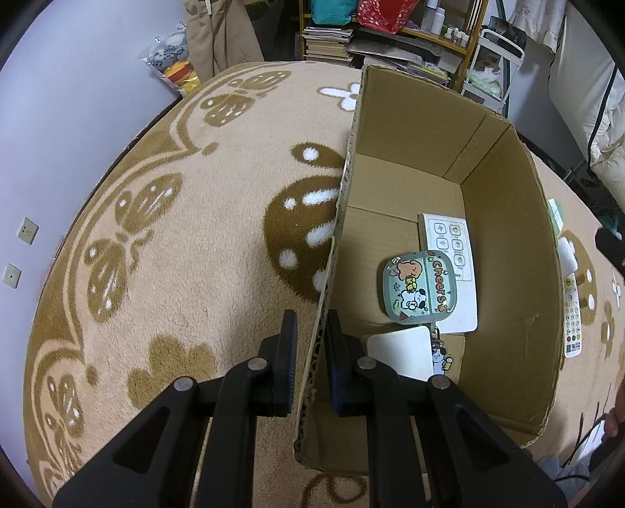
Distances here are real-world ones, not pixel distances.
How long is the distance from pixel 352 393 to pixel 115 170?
408mm

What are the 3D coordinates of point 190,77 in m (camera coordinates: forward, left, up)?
(0.712, 0.498, 0.744)

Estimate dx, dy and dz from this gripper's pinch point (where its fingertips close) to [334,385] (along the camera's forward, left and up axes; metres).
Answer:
(-0.058, -0.009, -0.009)

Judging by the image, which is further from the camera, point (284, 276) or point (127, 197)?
point (127, 197)

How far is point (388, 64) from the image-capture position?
0.710 metres

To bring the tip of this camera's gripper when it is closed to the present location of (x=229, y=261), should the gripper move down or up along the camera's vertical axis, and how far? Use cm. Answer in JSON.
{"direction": "up", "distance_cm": 2.9}

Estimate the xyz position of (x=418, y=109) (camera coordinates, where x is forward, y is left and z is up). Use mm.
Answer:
(160, -92, 122)

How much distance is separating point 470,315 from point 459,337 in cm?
2.4

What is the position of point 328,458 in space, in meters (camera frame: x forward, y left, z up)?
(0.132, -0.015, -0.152)

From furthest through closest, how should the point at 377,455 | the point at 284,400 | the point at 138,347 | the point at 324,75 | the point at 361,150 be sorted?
1. the point at 324,75
2. the point at 361,150
3. the point at 138,347
4. the point at 284,400
5. the point at 377,455

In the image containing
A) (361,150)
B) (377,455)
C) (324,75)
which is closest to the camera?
(377,455)

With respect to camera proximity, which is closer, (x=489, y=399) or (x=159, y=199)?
(x=489, y=399)

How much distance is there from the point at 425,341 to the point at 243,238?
0.168 m

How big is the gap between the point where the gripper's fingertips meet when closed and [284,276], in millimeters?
66

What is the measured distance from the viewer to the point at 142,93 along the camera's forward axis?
0.673 metres

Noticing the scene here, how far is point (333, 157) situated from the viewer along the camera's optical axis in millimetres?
237

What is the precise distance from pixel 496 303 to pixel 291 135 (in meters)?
0.268

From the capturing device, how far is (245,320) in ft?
0.586

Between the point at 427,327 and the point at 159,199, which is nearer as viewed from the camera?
the point at 427,327

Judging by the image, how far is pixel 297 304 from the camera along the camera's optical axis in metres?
0.183

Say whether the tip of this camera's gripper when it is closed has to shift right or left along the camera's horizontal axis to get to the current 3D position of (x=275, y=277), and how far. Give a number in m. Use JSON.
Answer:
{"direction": "left", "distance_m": 0.026}

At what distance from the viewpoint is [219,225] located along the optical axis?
0.211 metres

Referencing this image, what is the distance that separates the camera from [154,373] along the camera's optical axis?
159mm

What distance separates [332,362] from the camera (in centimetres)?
8.1

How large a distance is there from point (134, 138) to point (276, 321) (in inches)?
44.42

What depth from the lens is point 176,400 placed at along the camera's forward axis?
5.6 cm

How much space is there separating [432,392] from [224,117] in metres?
0.366
